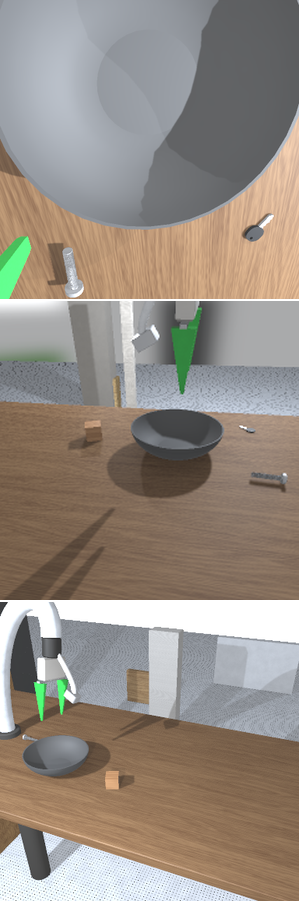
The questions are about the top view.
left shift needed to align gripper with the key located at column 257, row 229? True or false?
false
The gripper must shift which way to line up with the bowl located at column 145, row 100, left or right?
left
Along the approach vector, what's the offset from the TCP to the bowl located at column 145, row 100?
6.1 in
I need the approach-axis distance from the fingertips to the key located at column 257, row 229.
7.2 in
